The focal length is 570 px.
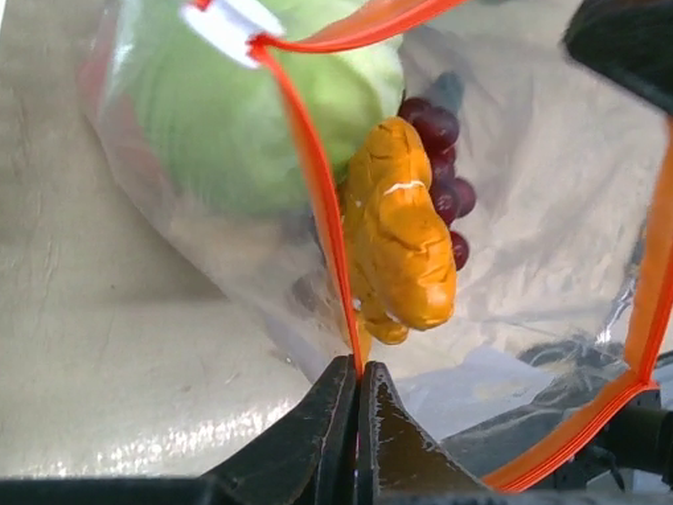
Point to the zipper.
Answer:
[325,200]

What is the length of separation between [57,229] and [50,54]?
0.085 metres

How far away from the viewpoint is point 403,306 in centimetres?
13.8

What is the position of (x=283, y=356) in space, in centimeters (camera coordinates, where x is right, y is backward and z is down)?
(-3.2, -35.8, 6.5)

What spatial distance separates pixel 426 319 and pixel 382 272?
1.6 cm

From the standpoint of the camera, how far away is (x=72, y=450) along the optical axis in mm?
290

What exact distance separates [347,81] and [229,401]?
0.748 feet

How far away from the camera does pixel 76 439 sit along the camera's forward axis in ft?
0.957

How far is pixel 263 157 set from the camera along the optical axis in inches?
7.06

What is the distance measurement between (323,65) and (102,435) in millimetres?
230

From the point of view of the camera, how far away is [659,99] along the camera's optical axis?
0.420 ft

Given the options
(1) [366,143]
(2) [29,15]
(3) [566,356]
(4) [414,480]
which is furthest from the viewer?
(3) [566,356]

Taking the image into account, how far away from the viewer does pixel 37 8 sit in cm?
29.3

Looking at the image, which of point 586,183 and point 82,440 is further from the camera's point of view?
point 586,183

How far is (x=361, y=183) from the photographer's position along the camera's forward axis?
6.30 inches

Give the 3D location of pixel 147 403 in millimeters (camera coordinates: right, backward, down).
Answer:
(-101, -312, 81)

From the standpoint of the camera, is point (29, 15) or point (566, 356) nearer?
point (29, 15)

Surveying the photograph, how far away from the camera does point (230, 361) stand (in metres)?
0.339
